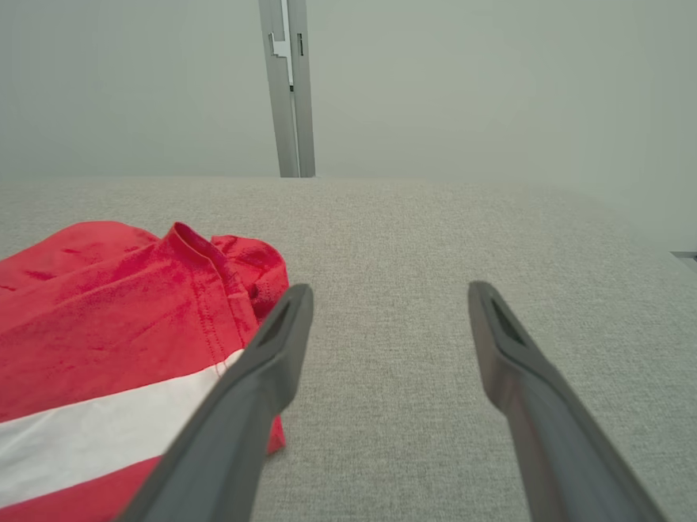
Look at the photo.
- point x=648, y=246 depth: 0.368 m
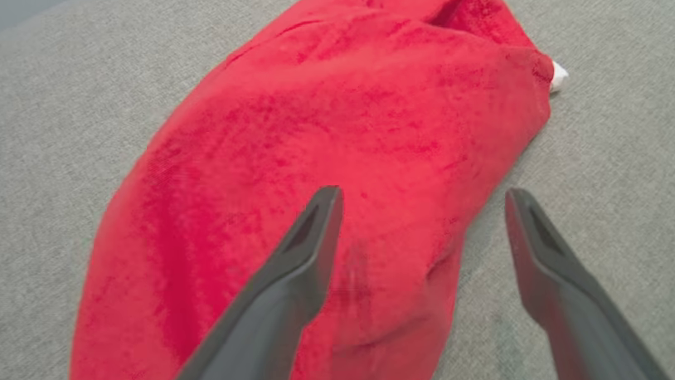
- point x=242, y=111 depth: 0.147 m
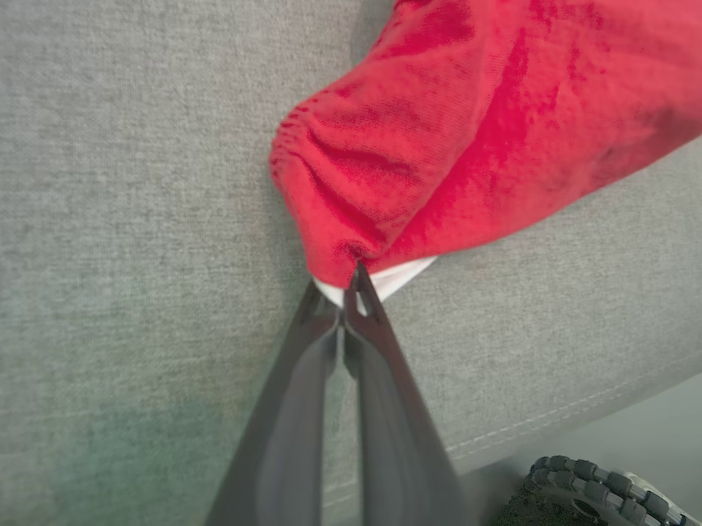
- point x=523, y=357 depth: 0.137 m
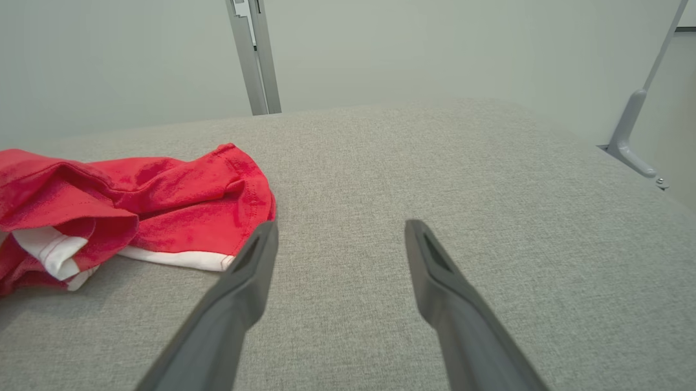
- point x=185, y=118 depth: 0.767 m
